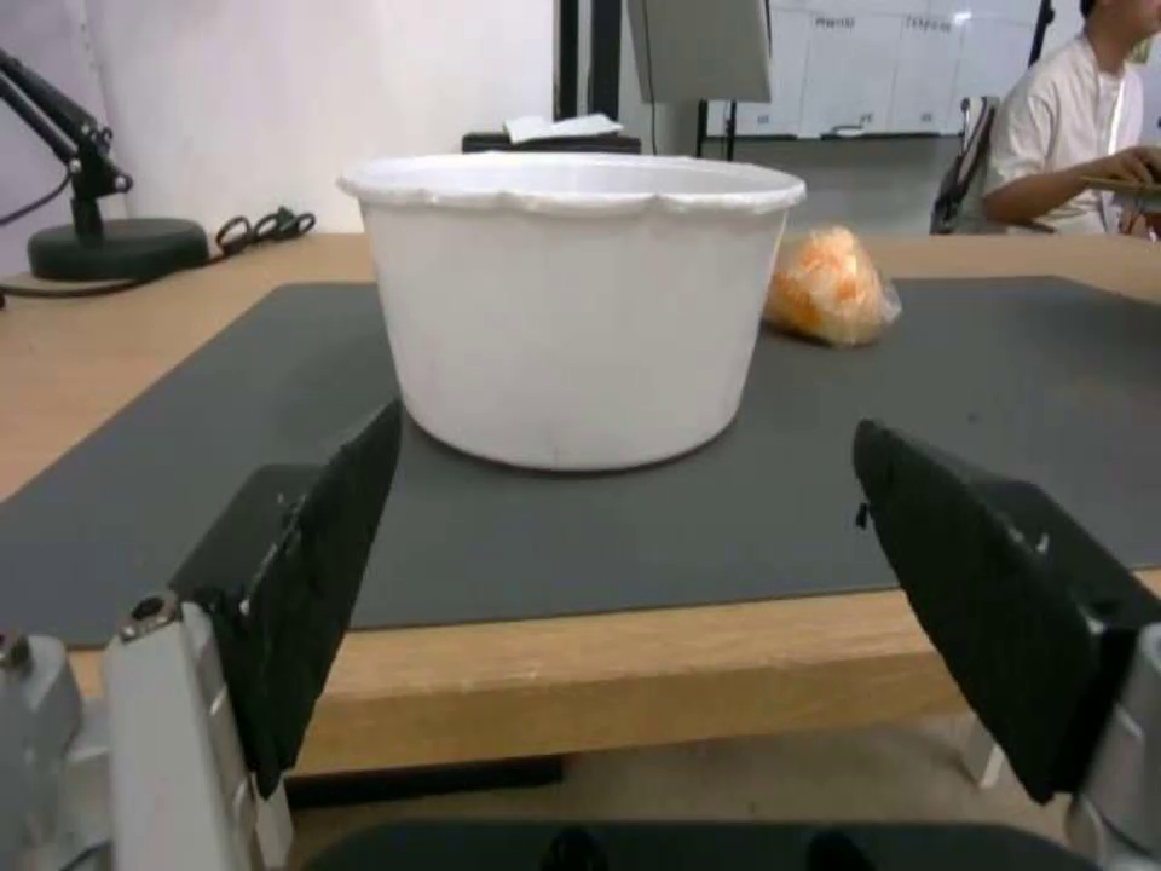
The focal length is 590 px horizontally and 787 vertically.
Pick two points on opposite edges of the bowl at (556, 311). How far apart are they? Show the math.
True size: about 18.1 cm
Edges: (383, 309), (761, 315)
Apparent size = sqrt((761 - 383)^2 + (315 - 309)^2) = 378 px
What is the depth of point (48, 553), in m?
0.221
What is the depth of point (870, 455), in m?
0.120
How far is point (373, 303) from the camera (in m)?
0.493
